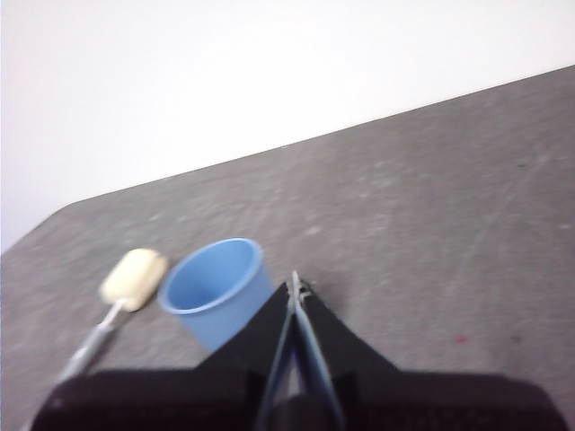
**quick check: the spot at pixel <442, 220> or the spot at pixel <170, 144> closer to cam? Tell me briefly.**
the spot at pixel <442, 220>

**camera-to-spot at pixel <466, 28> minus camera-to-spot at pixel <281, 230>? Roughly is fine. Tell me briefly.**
by 9 cm

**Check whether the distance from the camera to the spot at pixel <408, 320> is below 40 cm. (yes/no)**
yes

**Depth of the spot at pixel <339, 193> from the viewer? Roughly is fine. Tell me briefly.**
Around 57 cm.

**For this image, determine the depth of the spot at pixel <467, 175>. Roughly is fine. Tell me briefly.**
About 49 cm.

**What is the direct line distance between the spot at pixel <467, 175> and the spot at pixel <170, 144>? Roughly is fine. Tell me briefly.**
It comes to 61 cm.

